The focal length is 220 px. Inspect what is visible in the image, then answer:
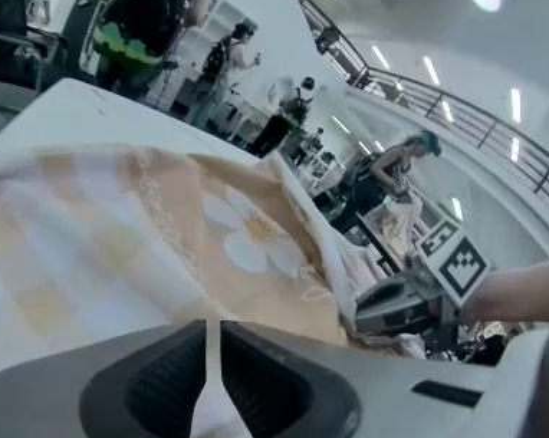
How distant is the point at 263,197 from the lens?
1.200 ft

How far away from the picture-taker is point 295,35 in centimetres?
316.8

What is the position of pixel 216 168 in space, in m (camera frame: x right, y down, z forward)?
(-0.090, -0.081, 0.332)

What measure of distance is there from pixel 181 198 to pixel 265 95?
13.622 ft

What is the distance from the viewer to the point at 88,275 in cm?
10.8

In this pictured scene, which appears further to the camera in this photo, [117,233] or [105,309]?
[117,233]

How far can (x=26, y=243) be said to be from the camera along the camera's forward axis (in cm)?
8.4

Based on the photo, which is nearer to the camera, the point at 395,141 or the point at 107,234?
the point at 107,234

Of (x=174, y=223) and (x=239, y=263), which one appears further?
(x=239, y=263)

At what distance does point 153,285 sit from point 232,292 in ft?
0.28

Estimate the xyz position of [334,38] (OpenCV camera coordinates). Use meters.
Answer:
(1.819, -4.635, 4.819)

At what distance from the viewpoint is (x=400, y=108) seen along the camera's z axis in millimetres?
4433

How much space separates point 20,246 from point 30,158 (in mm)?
82

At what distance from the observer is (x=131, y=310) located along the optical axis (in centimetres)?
11.8

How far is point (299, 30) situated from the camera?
3145 mm

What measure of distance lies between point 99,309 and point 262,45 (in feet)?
13.64

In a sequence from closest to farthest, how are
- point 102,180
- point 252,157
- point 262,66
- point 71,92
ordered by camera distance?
1. point 102,180
2. point 71,92
3. point 252,157
4. point 262,66

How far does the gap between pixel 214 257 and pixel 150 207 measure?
86 millimetres

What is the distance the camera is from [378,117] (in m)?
4.88

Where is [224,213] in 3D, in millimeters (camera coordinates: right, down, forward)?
(-65, -8, 284)

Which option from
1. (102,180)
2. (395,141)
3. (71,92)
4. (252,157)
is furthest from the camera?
(395,141)

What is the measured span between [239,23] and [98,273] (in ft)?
12.88

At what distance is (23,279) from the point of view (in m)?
0.07
